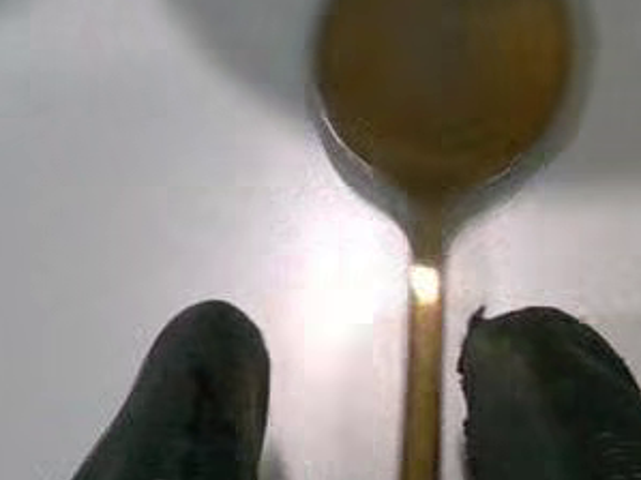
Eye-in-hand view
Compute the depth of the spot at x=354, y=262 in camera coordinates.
Somewhere near 13.3 centimetres.
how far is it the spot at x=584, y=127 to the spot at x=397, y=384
Looks like 5.3 centimetres.
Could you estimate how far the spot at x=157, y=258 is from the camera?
About 13.9 centimetres.
